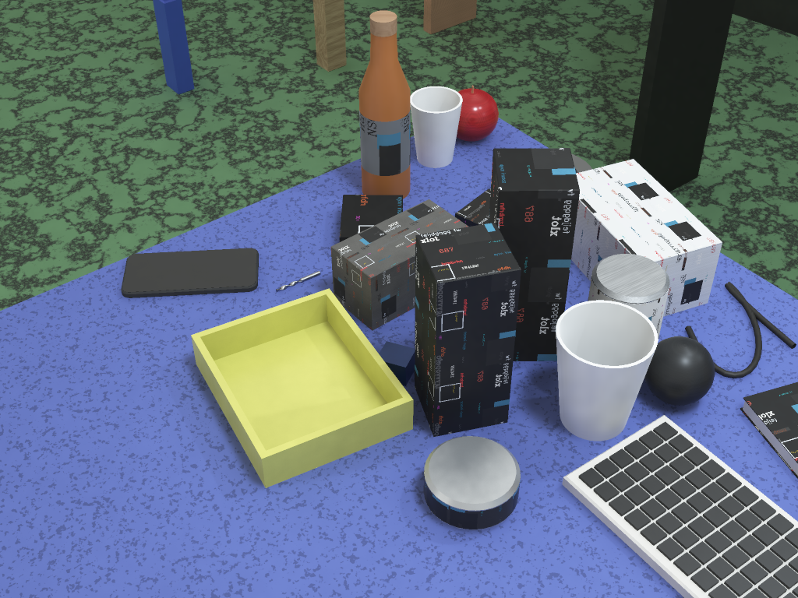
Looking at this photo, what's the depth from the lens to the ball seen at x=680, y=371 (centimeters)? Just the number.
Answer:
100.1
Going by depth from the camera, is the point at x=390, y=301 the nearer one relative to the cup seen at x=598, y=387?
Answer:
No
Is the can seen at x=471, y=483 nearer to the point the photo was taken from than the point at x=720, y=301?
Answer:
Yes
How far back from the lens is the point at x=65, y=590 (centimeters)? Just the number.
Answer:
88.7
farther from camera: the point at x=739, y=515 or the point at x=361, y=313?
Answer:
point at x=361, y=313
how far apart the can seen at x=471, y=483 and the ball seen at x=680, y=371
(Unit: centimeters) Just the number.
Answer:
23.3
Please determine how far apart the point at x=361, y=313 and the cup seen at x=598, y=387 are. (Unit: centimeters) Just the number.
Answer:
29.1
